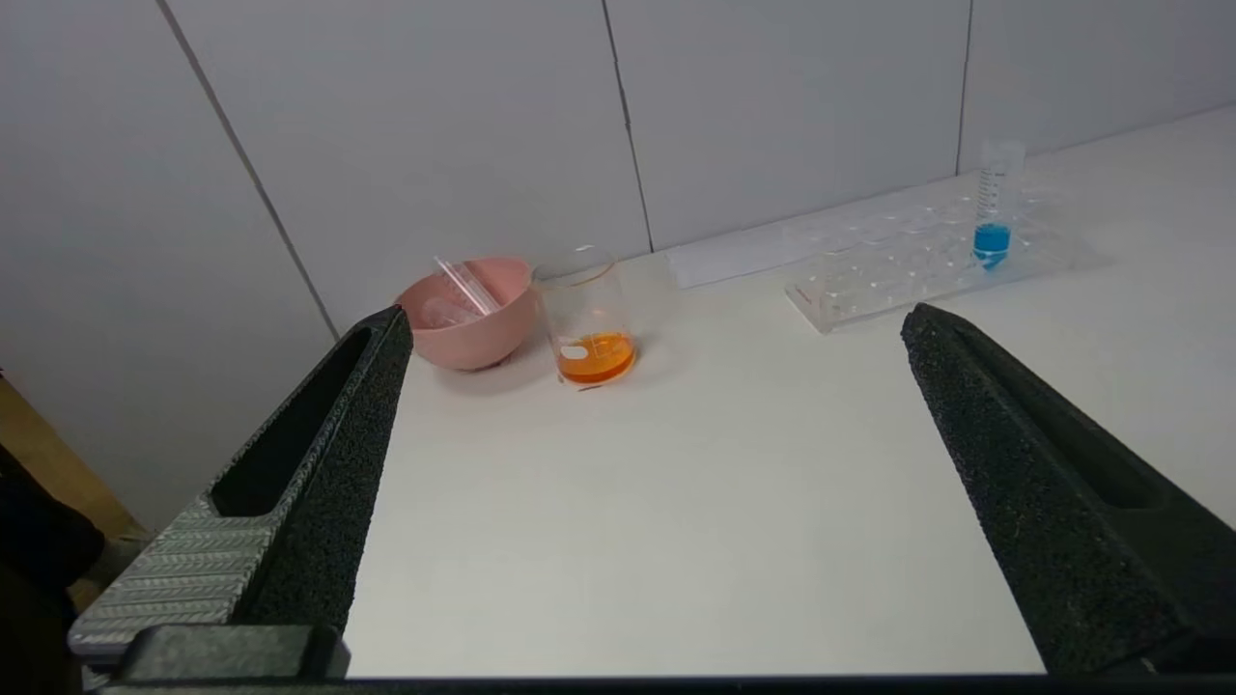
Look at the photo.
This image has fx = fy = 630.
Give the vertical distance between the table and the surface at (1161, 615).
27.0 cm.
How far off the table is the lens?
33.9 cm.
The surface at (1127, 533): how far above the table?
27.1 cm.
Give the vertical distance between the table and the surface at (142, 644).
29.3 cm.
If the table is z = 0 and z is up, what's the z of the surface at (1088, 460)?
26.8 cm.
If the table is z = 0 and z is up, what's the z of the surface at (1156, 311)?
0.0 cm.
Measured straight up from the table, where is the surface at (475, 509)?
0.0 cm.
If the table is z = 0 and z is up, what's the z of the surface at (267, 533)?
29.1 cm.
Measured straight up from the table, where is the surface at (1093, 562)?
26.7 cm.
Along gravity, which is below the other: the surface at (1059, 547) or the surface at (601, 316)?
The surface at (601, 316).
